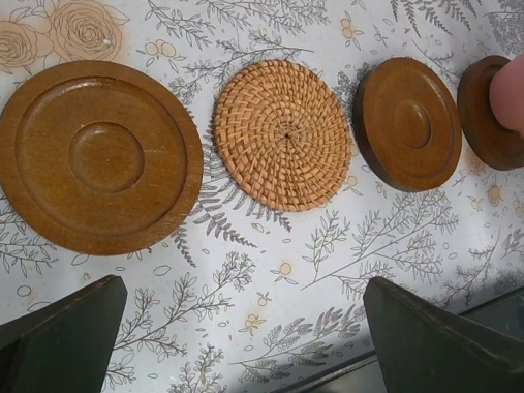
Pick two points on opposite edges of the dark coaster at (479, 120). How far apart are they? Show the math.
Actual span ≈ 10.4 cm
Edges: (474, 62), (511, 169)
Span in the image = sqrt((511 - 474)^2 + (169 - 62)^2) = 113 px
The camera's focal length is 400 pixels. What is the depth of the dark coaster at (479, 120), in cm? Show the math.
Depth = focal length * actual span / span in the image = 400 * 10.4 / 113 = 36.8 cm
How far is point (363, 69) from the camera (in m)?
0.319
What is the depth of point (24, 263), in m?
0.207
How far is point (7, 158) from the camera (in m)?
0.201
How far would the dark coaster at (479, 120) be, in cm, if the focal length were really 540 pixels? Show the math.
Depth = focal length * actual span / span in the image = 540 * 10.4 / 113 = 49.7 cm
